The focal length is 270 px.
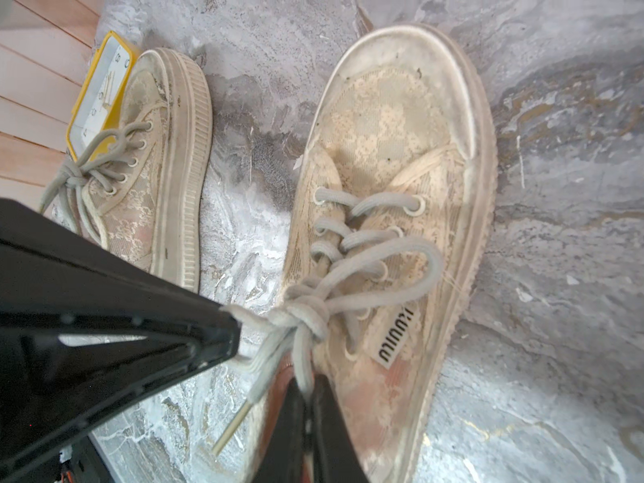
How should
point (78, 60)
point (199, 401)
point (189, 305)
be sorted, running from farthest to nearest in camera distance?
point (78, 60) > point (199, 401) > point (189, 305)

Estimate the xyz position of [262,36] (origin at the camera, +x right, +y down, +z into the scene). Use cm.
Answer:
(-5.5, -17.5, 24.2)

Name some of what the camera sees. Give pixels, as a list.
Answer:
- lace (298,354)

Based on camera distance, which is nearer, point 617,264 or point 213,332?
point 213,332

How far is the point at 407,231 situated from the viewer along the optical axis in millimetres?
111

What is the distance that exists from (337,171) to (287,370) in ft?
0.28

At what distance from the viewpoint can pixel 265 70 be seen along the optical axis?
236mm

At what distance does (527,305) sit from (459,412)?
0.203 feet

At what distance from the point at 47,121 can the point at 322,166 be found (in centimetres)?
57.3

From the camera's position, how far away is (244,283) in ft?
0.73

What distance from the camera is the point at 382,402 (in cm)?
10.3

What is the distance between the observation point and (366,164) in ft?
0.45

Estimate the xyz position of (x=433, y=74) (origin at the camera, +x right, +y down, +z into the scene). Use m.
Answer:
(0.049, -0.069, 0.120)

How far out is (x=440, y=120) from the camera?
0.12 metres

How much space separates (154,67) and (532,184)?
0.30 m

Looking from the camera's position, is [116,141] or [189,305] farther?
[116,141]

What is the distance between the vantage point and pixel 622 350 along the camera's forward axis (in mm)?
121

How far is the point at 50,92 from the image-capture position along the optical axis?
424 mm
